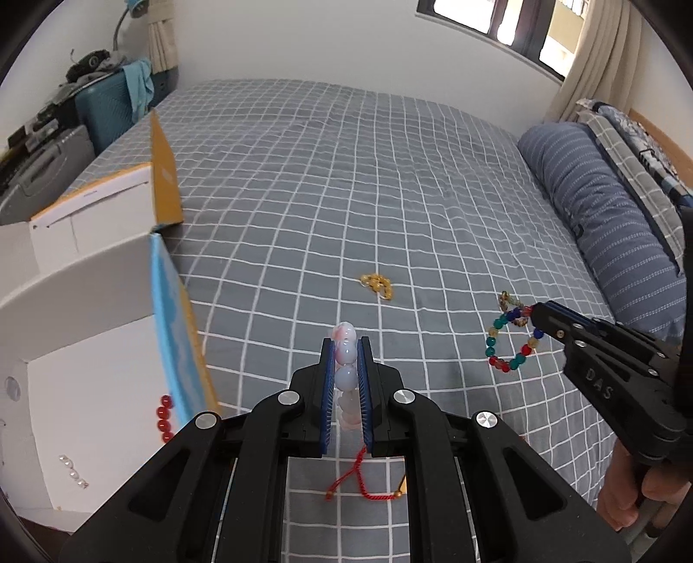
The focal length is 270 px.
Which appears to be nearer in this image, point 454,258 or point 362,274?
point 362,274

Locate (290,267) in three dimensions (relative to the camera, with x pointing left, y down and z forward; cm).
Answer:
(7.1, -2.3, 34.8)

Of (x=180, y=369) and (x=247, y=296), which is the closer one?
(x=180, y=369)

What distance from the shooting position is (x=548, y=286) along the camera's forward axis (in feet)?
1.364

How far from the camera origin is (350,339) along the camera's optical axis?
12.6cm

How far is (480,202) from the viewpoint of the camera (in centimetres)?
56.8

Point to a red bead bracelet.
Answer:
(164, 415)

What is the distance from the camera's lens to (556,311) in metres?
0.141

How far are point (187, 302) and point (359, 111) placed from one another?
795 millimetres

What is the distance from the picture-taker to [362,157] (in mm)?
587

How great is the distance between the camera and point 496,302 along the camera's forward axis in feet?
1.196

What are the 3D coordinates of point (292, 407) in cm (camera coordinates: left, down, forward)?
(1.5, 3.5, 7.0)

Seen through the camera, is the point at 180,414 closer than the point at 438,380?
Yes

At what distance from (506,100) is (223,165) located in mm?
1117

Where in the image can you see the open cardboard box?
[86,346]

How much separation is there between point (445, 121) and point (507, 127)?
39.6 centimetres

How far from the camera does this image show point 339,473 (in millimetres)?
208

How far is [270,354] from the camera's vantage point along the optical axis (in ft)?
0.883

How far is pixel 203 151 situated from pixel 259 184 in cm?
23.6

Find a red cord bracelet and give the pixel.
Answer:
(380,496)

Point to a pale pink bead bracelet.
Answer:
(345,361)
